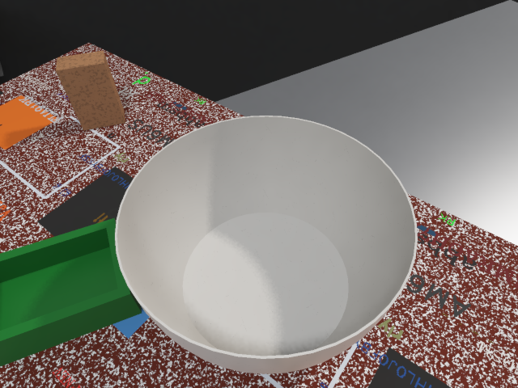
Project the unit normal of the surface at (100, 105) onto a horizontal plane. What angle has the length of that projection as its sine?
~90 degrees
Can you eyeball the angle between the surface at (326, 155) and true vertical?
~8 degrees
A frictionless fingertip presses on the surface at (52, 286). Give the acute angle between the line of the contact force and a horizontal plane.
~90 degrees
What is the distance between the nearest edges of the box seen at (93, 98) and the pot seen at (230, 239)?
~16 centimeters
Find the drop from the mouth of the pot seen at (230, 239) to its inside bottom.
~8 centimeters
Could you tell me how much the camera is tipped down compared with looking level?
~49 degrees
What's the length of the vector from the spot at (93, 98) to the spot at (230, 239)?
~21 centimeters
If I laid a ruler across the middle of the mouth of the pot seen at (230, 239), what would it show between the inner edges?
~16 centimeters
